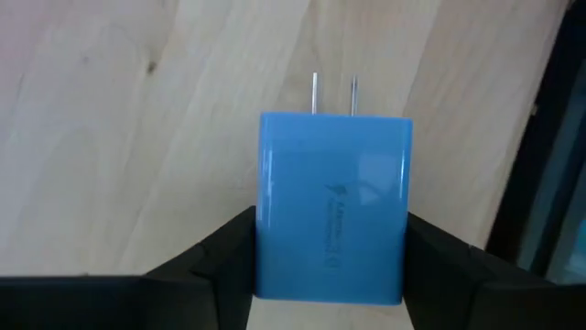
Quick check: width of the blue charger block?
Roughly 4.4 cm.
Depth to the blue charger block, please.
Roughly 8.6 cm.
